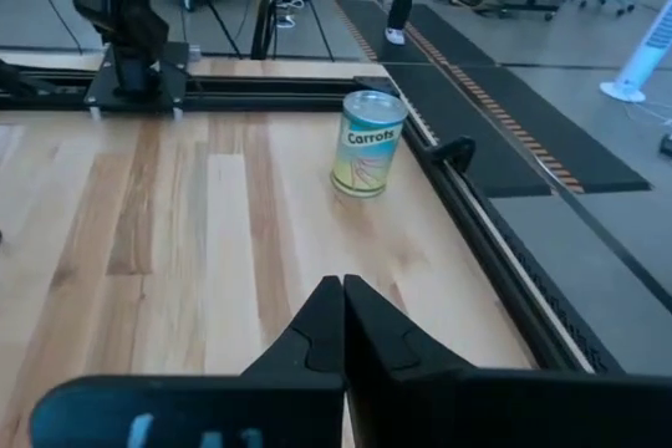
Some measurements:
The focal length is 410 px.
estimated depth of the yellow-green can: 41.9 cm.
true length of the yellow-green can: 11.5 cm.
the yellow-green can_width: 6.1 cm.
